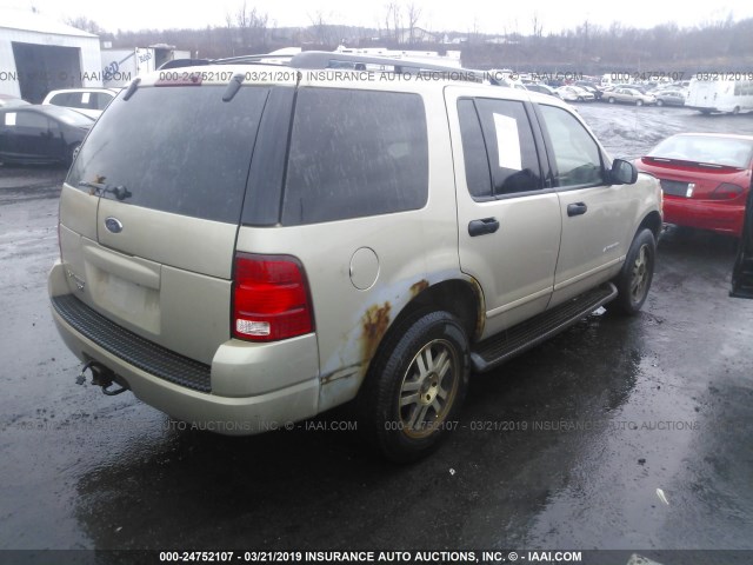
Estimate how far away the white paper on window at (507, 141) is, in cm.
347.3
